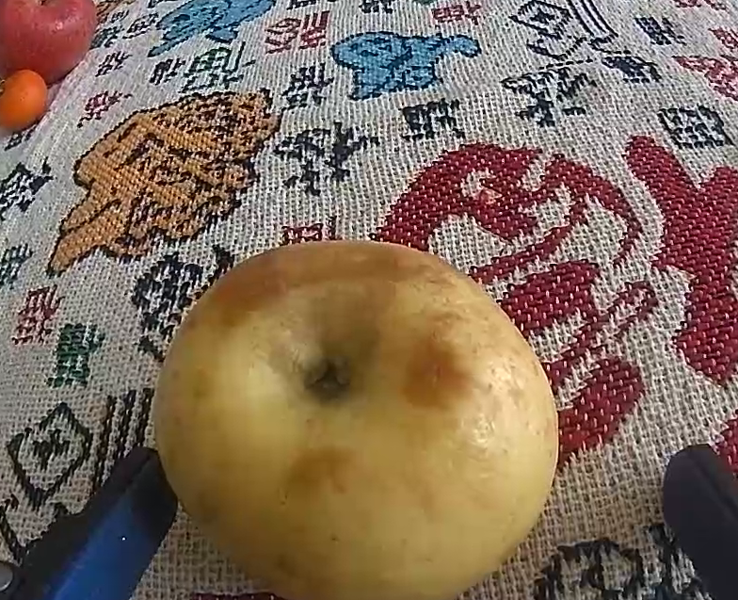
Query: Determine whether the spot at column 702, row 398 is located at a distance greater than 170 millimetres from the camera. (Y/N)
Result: N.
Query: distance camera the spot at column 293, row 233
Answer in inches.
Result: 6.7 inches.
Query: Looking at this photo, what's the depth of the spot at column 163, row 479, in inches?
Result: 4.2 inches.
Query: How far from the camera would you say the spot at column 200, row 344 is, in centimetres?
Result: 8.5 centimetres.
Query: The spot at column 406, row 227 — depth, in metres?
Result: 0.162 metres.
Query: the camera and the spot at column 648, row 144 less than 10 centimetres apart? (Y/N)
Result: N.
